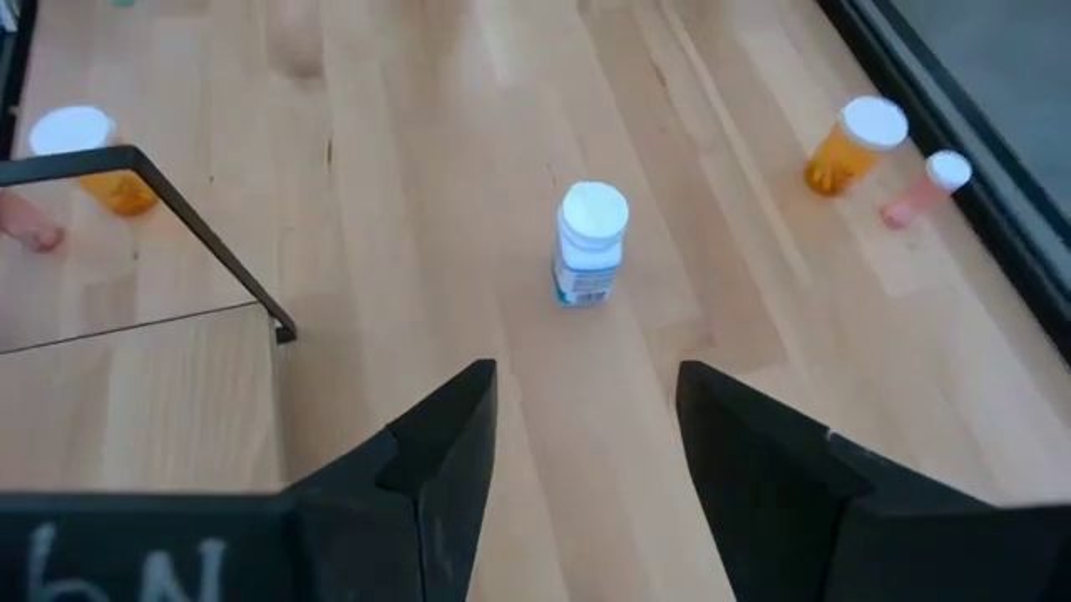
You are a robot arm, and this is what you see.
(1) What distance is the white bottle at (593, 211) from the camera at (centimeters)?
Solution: 31.7
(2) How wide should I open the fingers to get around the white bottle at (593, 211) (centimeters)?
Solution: 4.0
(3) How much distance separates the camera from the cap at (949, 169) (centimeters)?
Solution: 37.2
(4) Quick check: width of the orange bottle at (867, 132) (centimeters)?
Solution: 3.9
